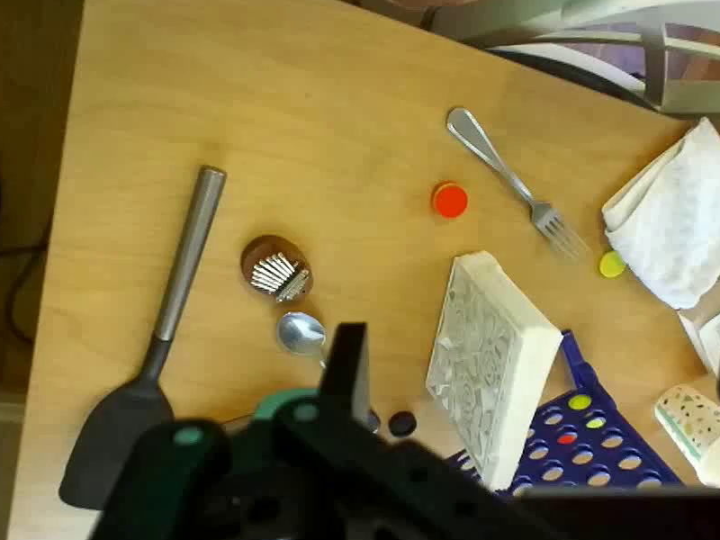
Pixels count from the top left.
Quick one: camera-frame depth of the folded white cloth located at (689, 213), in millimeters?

About 669mm.

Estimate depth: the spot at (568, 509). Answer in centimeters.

About 9cm.

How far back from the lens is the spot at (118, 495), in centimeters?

About 10cm.

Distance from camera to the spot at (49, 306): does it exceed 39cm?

Yep.

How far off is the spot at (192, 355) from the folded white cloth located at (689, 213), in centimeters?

About 53cm.

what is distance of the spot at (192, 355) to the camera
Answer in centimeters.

About 65cm.

